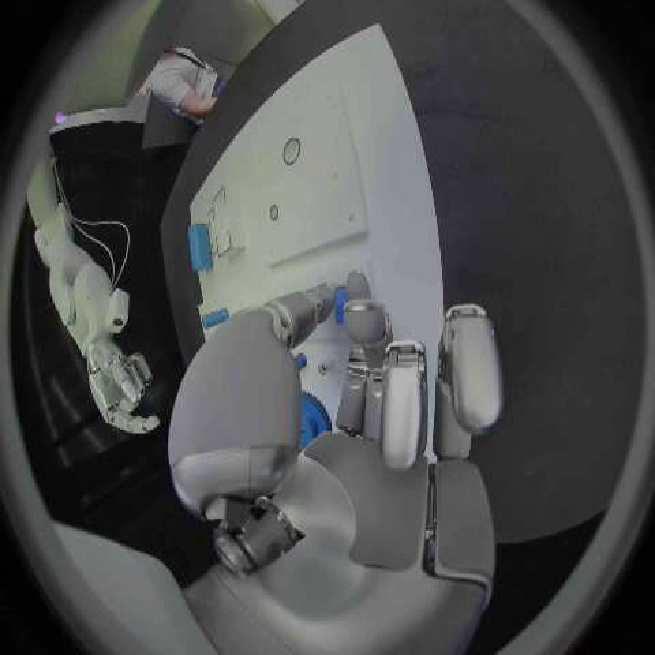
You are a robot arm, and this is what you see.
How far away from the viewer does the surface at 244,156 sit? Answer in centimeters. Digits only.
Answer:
18.3
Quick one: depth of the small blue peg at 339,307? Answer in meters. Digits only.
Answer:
0.137
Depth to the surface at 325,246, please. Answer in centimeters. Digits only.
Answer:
15.8
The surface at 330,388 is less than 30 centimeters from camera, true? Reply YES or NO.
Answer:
YES
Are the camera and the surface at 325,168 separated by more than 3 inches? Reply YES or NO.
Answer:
YES
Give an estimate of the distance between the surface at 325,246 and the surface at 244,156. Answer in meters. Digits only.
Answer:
0.160
